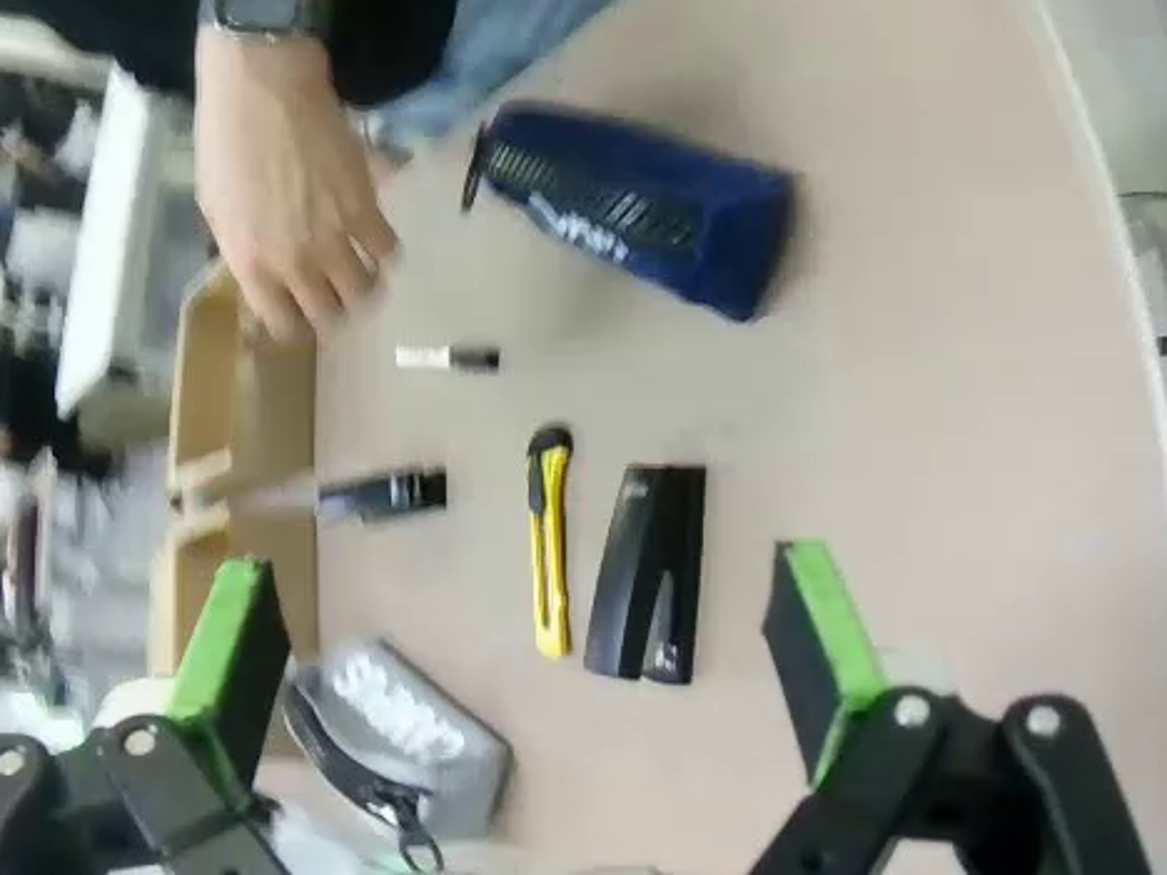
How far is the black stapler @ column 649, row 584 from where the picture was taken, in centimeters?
About 44.3cm from the camera.
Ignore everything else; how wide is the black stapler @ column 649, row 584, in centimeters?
Probably around 5.1cm.
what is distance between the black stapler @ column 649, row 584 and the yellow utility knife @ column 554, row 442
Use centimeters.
Just about 13.8cm.
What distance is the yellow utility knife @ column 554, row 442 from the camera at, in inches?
Around 22.1in.
